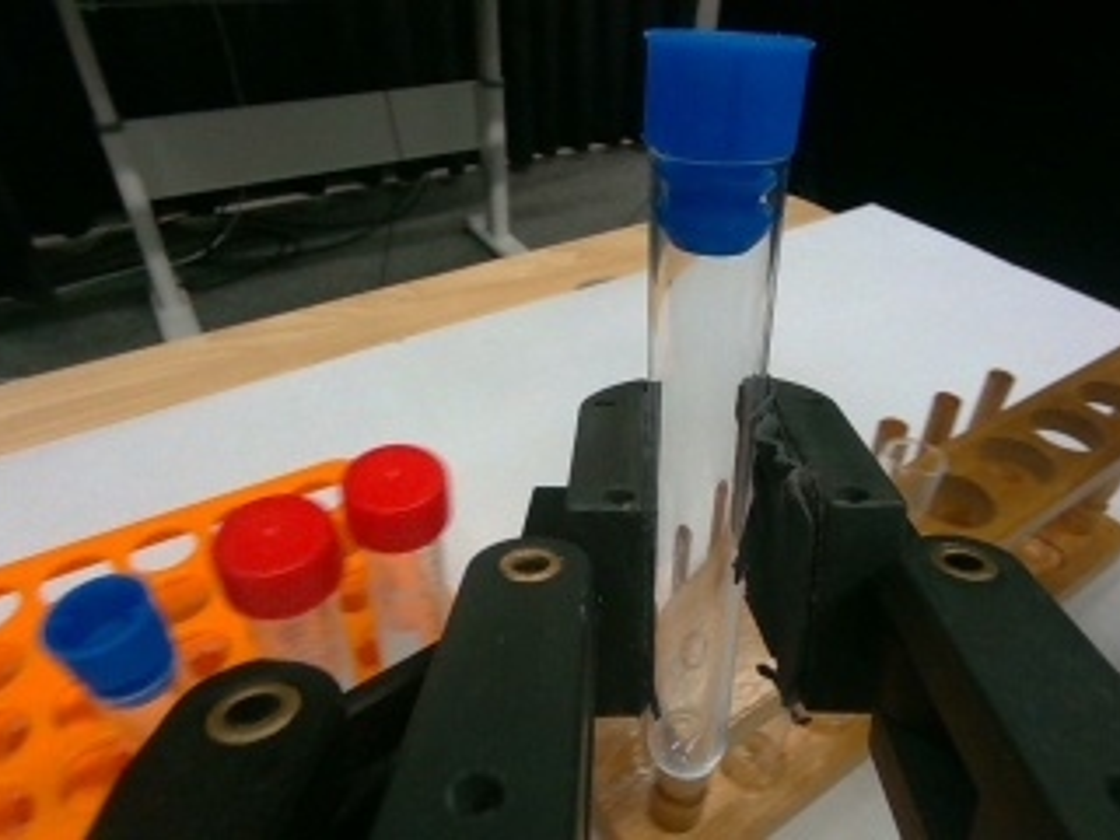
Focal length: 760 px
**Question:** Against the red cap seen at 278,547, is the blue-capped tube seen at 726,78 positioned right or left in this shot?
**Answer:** right

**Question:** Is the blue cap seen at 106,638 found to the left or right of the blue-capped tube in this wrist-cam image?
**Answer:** left

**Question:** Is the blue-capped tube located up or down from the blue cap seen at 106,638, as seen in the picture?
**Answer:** up

